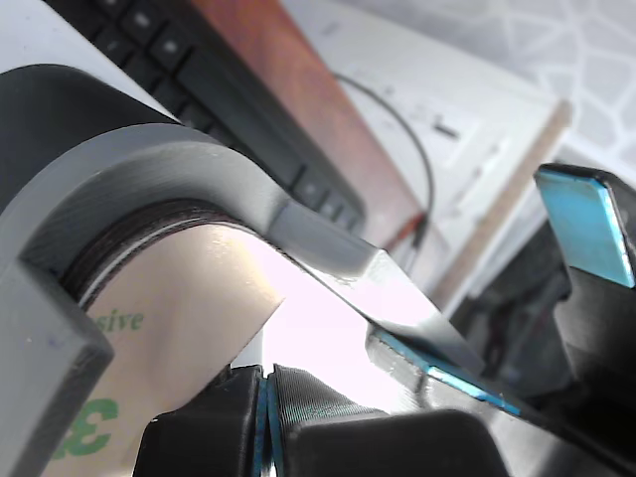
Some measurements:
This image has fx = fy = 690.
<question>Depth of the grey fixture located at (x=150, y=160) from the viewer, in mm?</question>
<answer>approx. 97 millimetres</answer>
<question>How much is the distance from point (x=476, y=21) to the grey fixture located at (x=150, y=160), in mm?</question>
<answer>approx. 2066 millimetres</answer>
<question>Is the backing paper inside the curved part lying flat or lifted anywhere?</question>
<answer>It is partly lifted, curling up along one edge.</answer>
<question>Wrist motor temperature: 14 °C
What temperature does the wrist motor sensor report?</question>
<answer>14 °C</answer>
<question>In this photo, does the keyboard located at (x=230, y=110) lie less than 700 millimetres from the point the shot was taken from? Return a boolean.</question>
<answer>true</answer>
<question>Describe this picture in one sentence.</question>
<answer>A close-up from a gripper shows a curved grey part with a round piece of adhesive backing paper in it, with a black keyboard on a reddish-brown surface behind.</answer>
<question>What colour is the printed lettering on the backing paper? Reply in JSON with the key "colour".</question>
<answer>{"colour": "green"}</answer>
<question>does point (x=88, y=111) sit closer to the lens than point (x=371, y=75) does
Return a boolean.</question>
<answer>true</answer>
